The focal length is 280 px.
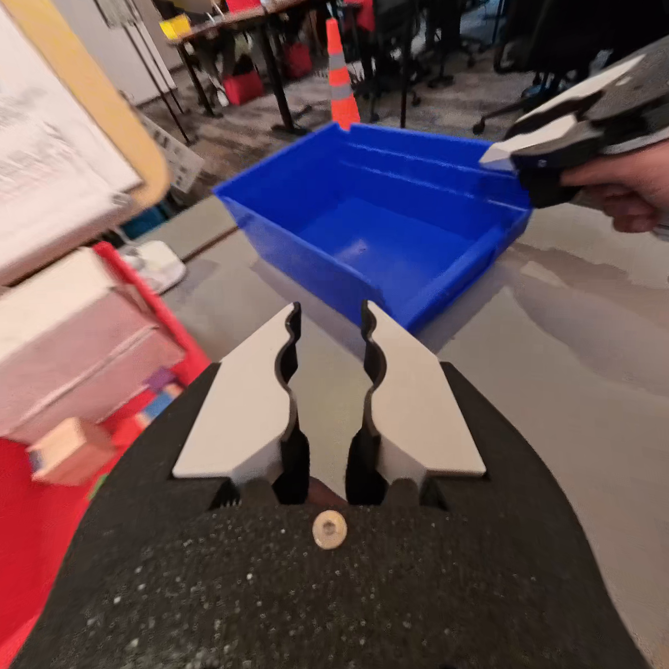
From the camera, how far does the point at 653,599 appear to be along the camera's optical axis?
15.2cm

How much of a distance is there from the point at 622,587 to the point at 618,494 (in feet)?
0.16

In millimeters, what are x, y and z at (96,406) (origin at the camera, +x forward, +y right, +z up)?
(286, -243, -73)

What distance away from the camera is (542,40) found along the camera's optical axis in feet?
4.19

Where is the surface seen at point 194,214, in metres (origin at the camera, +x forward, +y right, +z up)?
(0.557, -0.278, 0.239)

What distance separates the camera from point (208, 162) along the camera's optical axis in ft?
8.48

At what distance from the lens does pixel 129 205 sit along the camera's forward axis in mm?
328

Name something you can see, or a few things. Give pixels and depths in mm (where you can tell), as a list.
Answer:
- grey table (543, 398): 224 mm
- red mat (21, 543): 223 mm
- orange cone (340, 83): 1471 mm
- wooden cube (68, 452): 238 mm
- empty blue bin (307, 260)
- paper sheet (54, 145): 296 mm

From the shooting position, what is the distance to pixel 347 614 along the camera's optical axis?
4.1cm

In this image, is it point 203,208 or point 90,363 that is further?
point 203,208

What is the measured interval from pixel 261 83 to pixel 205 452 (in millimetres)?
5344

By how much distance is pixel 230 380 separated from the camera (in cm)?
8.7

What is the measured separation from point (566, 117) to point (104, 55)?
6.75m

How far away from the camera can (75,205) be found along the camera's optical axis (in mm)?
307

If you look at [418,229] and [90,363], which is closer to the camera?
[90,363]

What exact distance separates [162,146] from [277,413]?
244.8 cm

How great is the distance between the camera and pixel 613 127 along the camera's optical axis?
164 millimetres

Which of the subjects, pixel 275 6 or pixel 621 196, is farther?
pixel 275 6
